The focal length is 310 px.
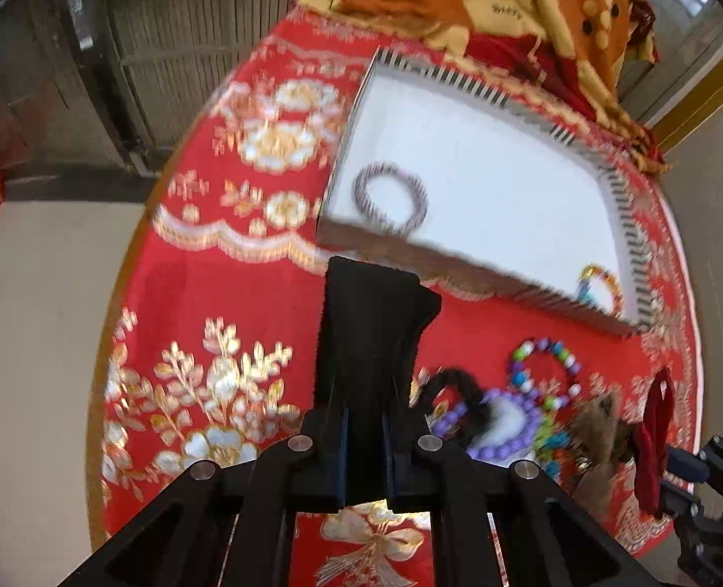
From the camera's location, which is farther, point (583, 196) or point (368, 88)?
point (583, 196)

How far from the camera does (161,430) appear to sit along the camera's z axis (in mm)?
148

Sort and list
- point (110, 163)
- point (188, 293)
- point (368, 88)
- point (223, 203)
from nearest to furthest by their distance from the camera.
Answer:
point (188, 293)
point (223, 203)
point (368, 88)
point (110, 163)

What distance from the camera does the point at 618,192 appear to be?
0.928 ft

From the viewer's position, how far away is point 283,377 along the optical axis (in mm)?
177

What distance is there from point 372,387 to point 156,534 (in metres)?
0.08

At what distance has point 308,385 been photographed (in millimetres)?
179

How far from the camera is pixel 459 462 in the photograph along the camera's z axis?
0.07 m

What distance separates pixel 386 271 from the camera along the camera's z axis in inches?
5.34

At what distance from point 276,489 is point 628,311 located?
1.179 feet

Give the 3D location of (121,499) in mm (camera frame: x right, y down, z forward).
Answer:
(-153, 127, 122)

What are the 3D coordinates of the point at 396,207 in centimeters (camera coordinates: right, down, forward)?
(2.6, -6.4, 22.6)

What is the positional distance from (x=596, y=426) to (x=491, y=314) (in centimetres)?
13.2

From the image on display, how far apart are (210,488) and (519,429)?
0.17 meters

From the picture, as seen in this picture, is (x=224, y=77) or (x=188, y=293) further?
(x=224, y=77)

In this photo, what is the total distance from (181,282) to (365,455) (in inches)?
6.05

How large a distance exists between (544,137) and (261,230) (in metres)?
0.34

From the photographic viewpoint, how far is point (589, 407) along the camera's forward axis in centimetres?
19.3

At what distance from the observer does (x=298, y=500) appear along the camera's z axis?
0.206 ft

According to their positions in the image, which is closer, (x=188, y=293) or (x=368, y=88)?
(x=188, y=293)

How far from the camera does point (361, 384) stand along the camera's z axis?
0.11 meters

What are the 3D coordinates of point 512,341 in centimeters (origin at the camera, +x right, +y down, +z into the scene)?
(11.3, 3.5, 21.4)

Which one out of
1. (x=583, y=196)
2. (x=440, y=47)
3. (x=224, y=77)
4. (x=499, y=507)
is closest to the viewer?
(x=499, y=507)
